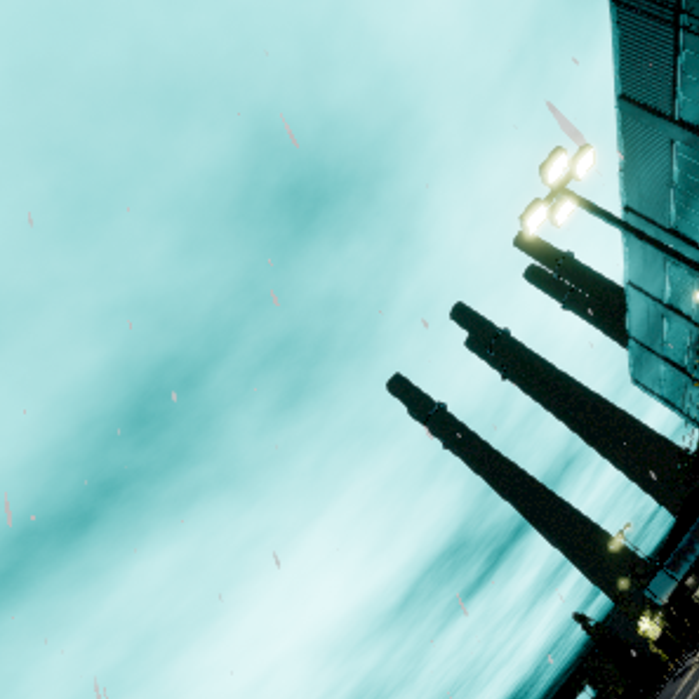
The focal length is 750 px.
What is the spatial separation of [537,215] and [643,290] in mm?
26890

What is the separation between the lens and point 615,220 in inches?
620

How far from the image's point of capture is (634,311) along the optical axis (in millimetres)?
43980

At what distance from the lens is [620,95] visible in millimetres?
26956

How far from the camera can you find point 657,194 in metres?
31.0

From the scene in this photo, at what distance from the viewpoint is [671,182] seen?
29.4 meters

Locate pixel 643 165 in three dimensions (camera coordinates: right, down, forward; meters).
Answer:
(12.75, -7.90, 29.99)

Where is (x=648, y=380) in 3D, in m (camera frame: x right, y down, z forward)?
(22.11, 1.86, 52.55)

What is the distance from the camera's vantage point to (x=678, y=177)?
2899 centimetres

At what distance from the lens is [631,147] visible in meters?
29.5

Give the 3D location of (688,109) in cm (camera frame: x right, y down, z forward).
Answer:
(1238, -869, 2503)

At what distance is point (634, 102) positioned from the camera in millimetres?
26636

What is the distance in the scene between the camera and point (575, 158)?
16.3m
